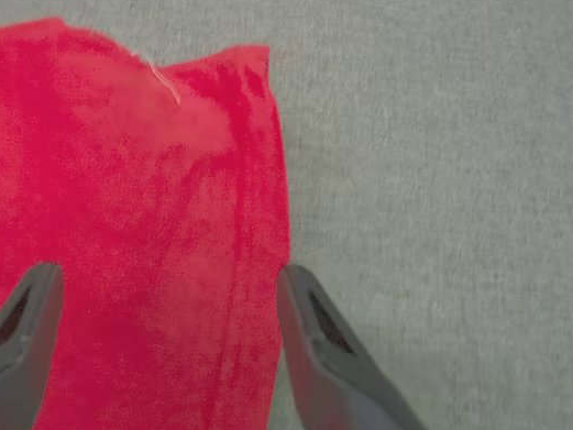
range to pixel [559, 6] = 0.279 m
foreground pick, pixel [161, 48] vs pixel [102, 133] = pixel [102, 133]
camera distance pixel [78, 138] minus pixel [329, 417] = 0.101 m
direct distance pixel [559, 6]–pixel [102, 133] = 0.223 m
lens-to-pixel [246, 97] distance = 0.203 m
